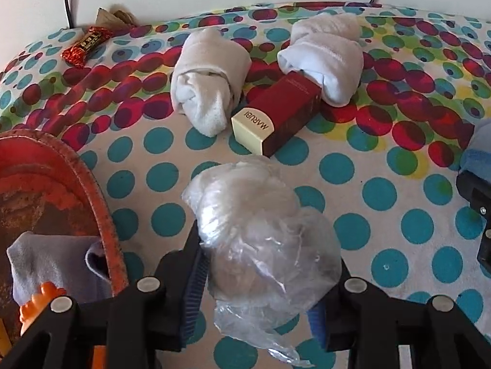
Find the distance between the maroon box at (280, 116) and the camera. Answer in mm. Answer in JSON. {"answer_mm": 185}
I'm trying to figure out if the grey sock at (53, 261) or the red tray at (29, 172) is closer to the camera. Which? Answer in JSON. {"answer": "grey sock"}
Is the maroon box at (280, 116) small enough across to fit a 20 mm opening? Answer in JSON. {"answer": false}
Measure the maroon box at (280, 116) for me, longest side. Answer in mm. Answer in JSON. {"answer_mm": 65}
